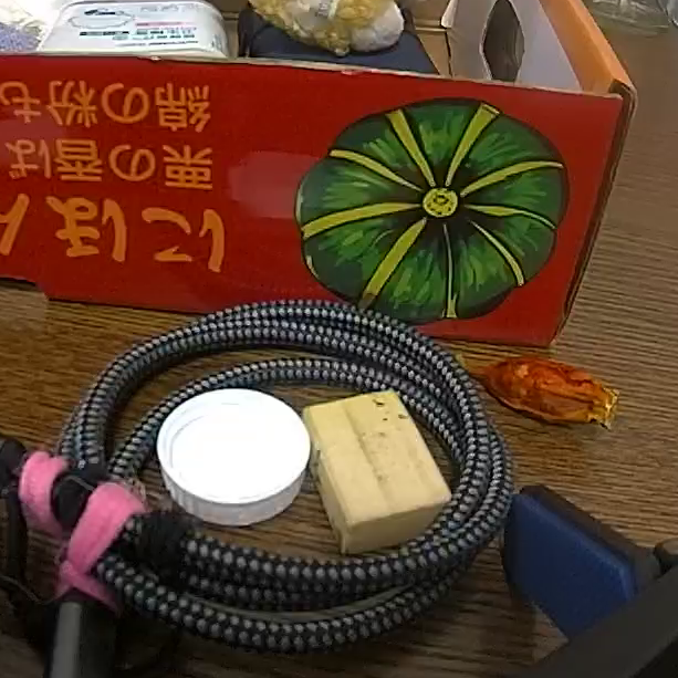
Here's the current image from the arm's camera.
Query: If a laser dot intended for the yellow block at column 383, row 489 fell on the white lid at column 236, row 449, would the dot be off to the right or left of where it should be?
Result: left
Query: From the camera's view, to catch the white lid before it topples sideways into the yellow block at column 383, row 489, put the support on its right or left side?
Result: right
